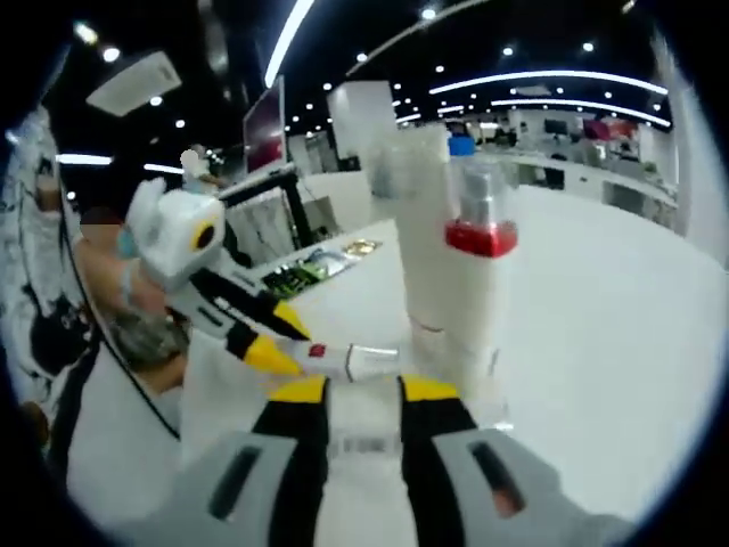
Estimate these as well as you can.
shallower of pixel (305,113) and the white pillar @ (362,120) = white pillar @ (362,120)
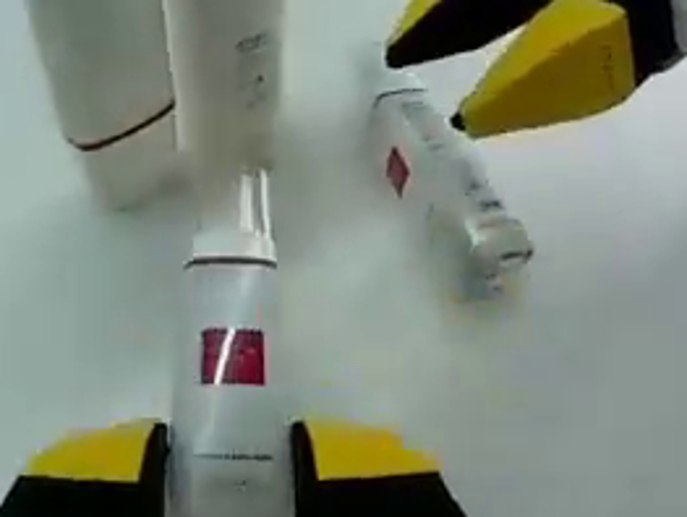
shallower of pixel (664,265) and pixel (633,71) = pixel (633,71)
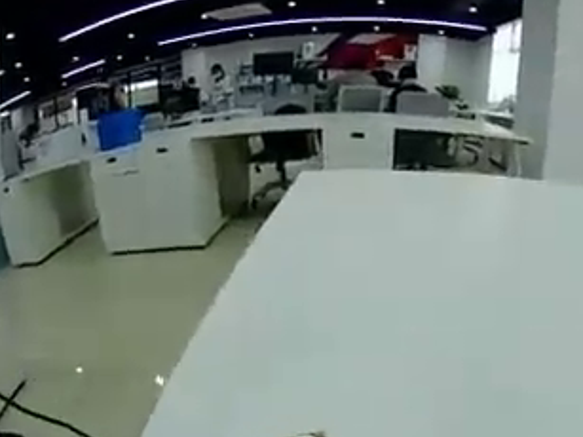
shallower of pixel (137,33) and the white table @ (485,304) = white table @ (485,304)
